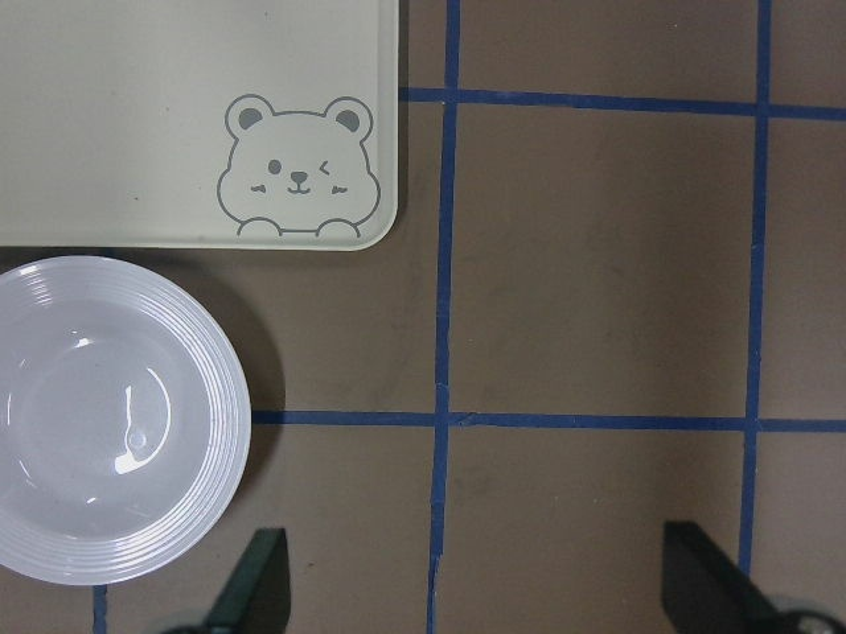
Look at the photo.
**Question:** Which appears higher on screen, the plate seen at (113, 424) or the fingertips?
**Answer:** The plate seen at (113, 424) is higher in the image.

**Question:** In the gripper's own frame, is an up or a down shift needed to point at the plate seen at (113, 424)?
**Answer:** In gripper coordinates, the vertical direction toward the plate seen at (113, 424) is down.

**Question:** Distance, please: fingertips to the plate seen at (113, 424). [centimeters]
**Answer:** The plate seen at (113, 424) sits 36.8 cm from the gripper's fingertips.

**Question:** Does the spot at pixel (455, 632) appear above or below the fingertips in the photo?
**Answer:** The spot at pixel (455, 632) appears below the fingertips in the photo.

